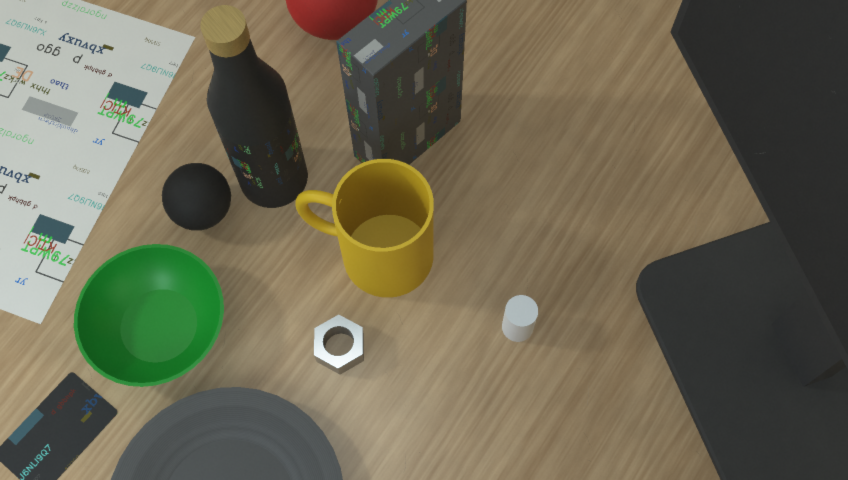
[INFO] the box at (403, 77) z distance from camera (cm): 75.3
[INFO] camera depth of the cylinder at (519, 318) (cm): 79.1
[INFO] camera-to-nut at (334, 329) distance (cm): 81.8
